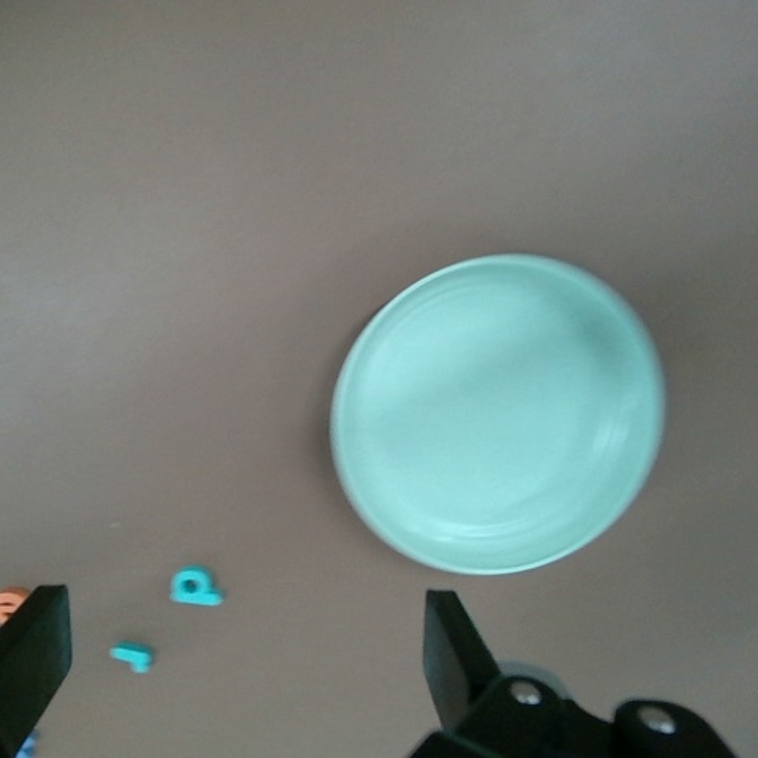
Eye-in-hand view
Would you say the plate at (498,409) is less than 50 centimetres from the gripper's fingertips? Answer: Yes.
